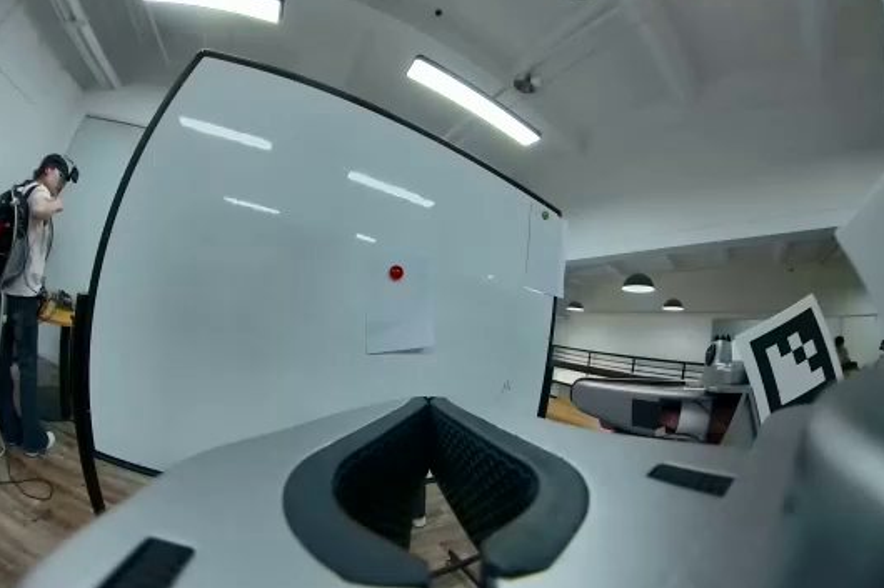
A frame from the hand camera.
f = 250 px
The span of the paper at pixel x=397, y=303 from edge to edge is 0.14m.
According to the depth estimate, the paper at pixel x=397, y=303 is 0.53m from the camera.
